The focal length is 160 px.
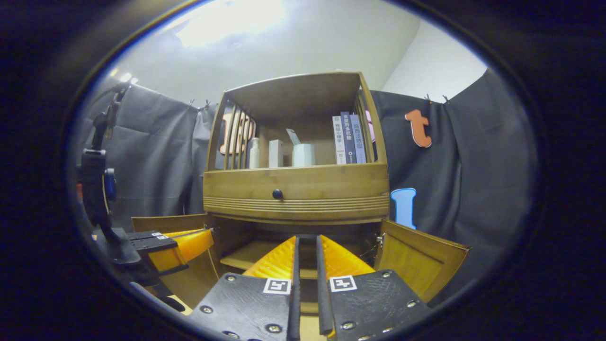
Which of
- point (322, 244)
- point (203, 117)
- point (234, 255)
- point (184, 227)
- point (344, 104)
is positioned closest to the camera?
point (322, 244)

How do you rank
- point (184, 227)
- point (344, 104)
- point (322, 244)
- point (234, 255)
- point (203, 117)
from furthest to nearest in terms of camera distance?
point (203, 117) > point (344, 104) > point (234, 255) > point (184, 227) > point (322, 244)

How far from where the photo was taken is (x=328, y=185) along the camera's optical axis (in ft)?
1.21

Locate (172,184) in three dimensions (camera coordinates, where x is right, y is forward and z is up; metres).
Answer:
(-0.761, 0.640, -0.072)

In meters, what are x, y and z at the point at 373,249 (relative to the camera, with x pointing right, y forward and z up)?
(0.246, 0.436, -0.301)

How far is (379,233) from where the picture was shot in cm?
37.6

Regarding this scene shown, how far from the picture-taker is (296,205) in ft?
1.22

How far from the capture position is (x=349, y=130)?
2.089 ft

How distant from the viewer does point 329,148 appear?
0.76 m

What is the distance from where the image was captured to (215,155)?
0.48 meters

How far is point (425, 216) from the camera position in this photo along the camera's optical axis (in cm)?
66.3

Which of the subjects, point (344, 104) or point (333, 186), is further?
point (344, 104)

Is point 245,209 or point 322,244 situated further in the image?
point 245,209

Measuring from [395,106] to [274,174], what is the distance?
102.1 centimetres

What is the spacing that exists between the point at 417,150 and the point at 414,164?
10.3cm

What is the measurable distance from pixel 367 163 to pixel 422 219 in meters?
0.70

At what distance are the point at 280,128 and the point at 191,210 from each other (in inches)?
30.75

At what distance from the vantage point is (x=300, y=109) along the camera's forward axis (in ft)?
2.45

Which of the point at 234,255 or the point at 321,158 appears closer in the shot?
the point at 234,255

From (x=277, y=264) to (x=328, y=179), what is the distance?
298 millimetres

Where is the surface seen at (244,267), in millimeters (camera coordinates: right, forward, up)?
(-210, 414, -374)

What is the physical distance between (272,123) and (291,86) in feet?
1.14

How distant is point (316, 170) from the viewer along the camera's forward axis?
0.38 m
